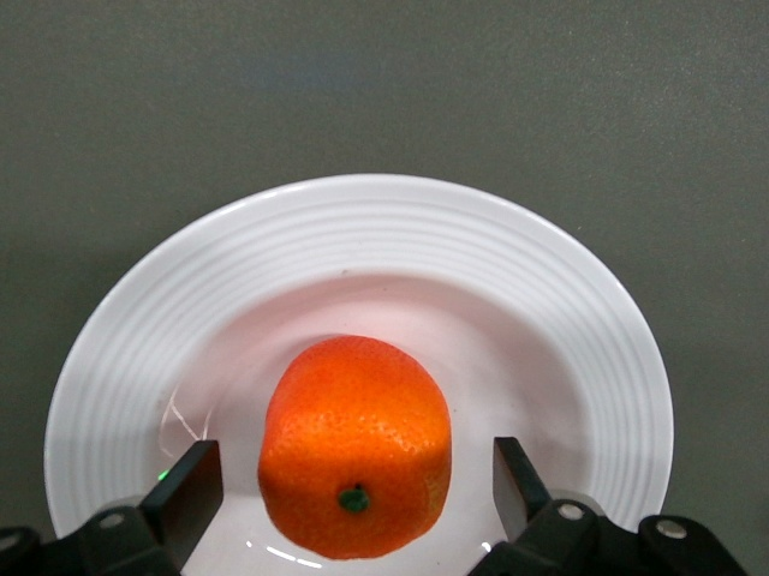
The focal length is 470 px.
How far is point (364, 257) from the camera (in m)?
0.148
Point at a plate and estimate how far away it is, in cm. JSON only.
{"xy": [537, 347], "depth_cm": 16.5}
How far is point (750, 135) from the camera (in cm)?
17.9
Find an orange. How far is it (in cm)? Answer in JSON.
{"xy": [353, 474], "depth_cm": 12.8}
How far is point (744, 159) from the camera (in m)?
0.181
